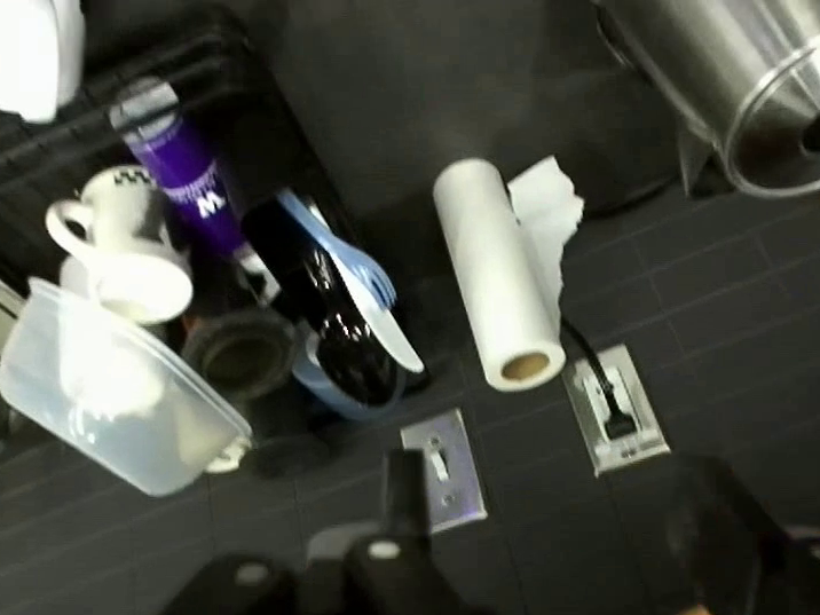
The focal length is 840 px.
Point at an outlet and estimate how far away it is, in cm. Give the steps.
Position in the image: (620, 450)
Endpoints: (578, 421), (647, 397)
Span in pixels = √((647 - 578)² + (421 - 397)²) = 73 px
Real span ≈ 6.4 cm
Depth = focal length · real span / span in pixels = 840 · 6.4 / 73 = 73.6 cm
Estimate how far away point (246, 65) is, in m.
0.583
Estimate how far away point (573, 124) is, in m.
0.758
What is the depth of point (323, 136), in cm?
71.2
